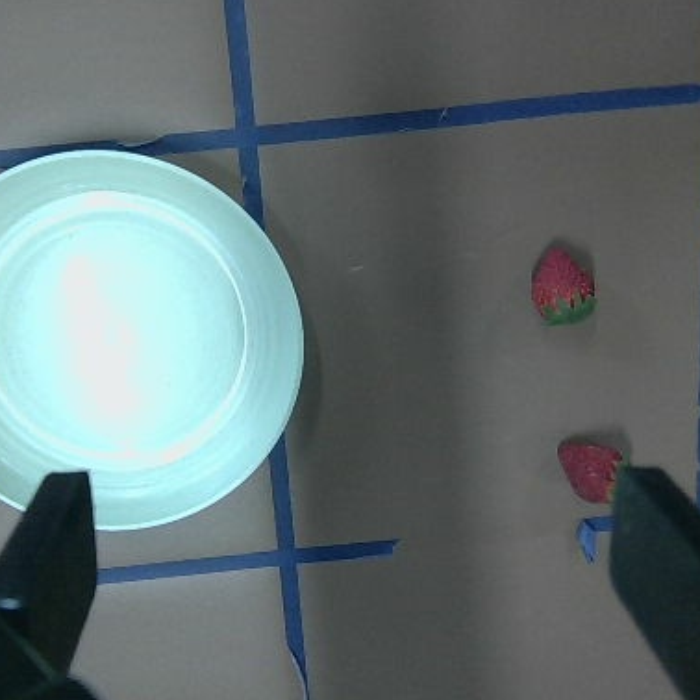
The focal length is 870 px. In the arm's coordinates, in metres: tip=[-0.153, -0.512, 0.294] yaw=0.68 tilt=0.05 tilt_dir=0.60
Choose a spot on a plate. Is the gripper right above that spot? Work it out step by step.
Plate: pixel (102, 323)
Spot straight below the gripper: (294, 237)
Gap right in the picture ≈ -0.102 m
Gap up in the picture ≈ -0.041 m
Picture right, in the arm's axes = (cos(yaw), sin(yaw)) = (cos(0.68), sin(0.68)) = (0.778, 0.629)
Picture up, in the arm's axes = (-sin(yaw), cos(yaw)) = (-0.629, 0.778)
Move = gap right · picture right + gap up · picture up = -0.102 · (0.778, 0.629) + (-0.041) · (-0.629, 0.778) = (-0.054, -0.096) m
New position = tip + move = (-0.153, -0.512) + (-0.054, -0.096) = (-0.207, -0.608) m
Length of the move = √((-0.054)² + (-0.096)²) = 0.110 m
Lined up (within 0.02 m)? 0.110 ≥ 0.02, so no
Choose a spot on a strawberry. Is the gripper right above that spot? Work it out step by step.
Strawberry: pixel (563, 286)
Spot straight below the gripper: (294, 237)
Gap right in the picture ≈ 0.136 m
Gap up in the picture ≈ -0.025 m
Picture right, in the arm's axes = (cos(yaw), sin(yaw)) = (cos(0.68), sin(0.68)) = (0.778, 0.629)
Picture up, in the arm's axes = (-sin(yaw), cos(yaw)) = (-0.629, 0.778)
Move = gap right · picture right + gap up · picture up = 0.136 · (0.778, 0.629) + (-0.025) · (-0.629, 0.778) = (0.122, 0.066) m
New position = tip + move = (-0.153, -0.512) + (0.122, 0.066) = (-0.031, -0.446) m
Length of the move = √(0.122² + 0.066²) = 0.139 m
Lined up (within 0.02 m)? 0.139 ≥ 0.02, so no
